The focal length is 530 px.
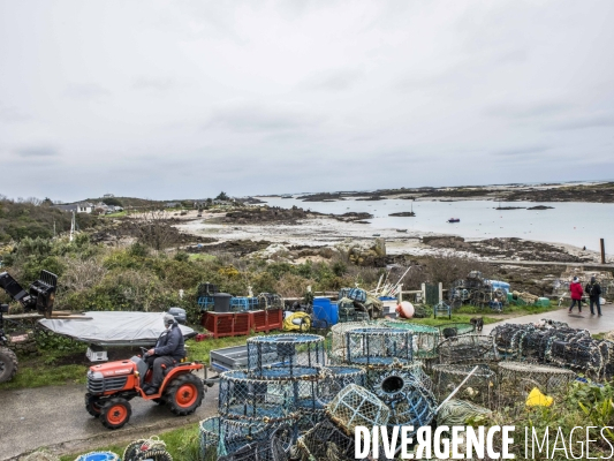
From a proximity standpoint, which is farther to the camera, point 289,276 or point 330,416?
point 289,276

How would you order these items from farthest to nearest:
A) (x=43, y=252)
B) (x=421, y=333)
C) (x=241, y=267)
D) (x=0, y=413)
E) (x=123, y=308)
(x=241, y=267) > (x=43, y=252) > (x=123, y=308) > (x=421, y=333) > (x=0, y=413)

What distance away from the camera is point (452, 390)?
27.9 feet

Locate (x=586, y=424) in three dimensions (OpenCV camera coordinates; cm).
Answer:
(270, 188, 511)

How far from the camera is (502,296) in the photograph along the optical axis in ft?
69.1

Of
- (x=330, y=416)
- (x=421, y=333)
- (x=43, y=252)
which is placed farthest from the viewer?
(x=43, y=252)

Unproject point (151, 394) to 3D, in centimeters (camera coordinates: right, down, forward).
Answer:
(-262, 276, 893)

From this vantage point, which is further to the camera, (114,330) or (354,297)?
(354,297)

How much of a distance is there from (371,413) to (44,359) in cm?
890

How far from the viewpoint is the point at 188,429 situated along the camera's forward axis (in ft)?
28.2

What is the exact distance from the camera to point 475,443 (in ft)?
16.3

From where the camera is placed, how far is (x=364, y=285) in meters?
21.9

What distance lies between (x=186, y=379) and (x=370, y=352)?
3.37m

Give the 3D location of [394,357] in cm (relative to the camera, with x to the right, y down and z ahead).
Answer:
(148, 215, 896)

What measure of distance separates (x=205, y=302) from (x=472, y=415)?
10.9m

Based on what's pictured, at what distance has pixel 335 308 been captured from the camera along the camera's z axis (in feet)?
54.0

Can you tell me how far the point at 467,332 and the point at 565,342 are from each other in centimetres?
227

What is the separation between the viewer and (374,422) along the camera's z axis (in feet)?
20.0

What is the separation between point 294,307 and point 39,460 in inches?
480

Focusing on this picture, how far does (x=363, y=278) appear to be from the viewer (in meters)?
24.7

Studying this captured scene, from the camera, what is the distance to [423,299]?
21.1 metres

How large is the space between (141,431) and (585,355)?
8.28m

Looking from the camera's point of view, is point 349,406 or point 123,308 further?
point 123,308
